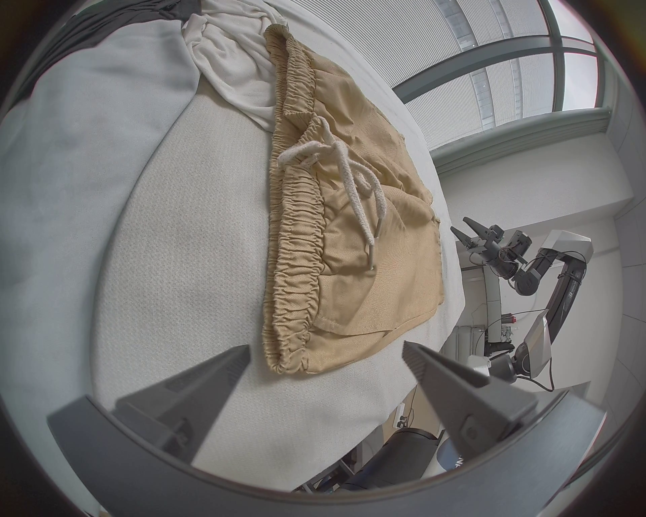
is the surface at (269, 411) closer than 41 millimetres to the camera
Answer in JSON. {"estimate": false}
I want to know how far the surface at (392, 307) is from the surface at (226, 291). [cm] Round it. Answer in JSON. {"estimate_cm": 17}
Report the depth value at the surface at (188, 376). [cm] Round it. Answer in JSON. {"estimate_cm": 5}
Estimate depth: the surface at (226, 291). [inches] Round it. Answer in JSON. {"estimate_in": 3}
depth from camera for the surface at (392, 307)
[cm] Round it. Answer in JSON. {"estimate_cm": 19}
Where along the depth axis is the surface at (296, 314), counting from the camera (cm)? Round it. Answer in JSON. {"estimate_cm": 10}
